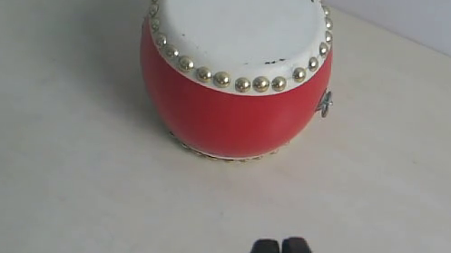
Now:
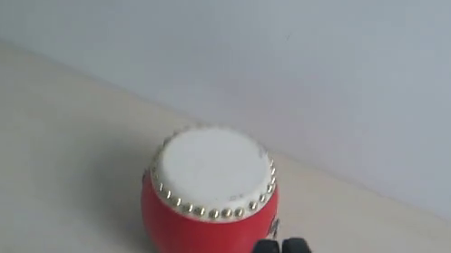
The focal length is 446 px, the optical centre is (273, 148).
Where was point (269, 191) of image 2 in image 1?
[323, 54]
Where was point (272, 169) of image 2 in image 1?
[327, 22]
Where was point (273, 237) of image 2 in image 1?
[322, 116]
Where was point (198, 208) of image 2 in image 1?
[219, 74]
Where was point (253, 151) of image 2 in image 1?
out of view
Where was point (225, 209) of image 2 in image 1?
[259, 78]
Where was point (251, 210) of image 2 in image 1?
[297, 80]
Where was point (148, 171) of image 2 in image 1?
[147, 18]
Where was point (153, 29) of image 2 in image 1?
out of view
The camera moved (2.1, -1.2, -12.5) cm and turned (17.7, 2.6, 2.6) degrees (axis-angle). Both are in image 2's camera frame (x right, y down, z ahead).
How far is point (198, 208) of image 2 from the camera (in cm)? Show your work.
Same point in image 1: (219, 74)
Lens distortion: small
With the camera's turn undone = (219, 74) rotated by (-17.7, -2.6, -2.6) degrees = (198, 216)
Parallax in y = 216 - 208 = 8 px, too small to triangulate
Estimated depth ≈ 39.6 cm
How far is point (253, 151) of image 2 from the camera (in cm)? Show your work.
Same point in image 1: out of view, so can't triangulate
Estimated depth ≈ 45.6 cm
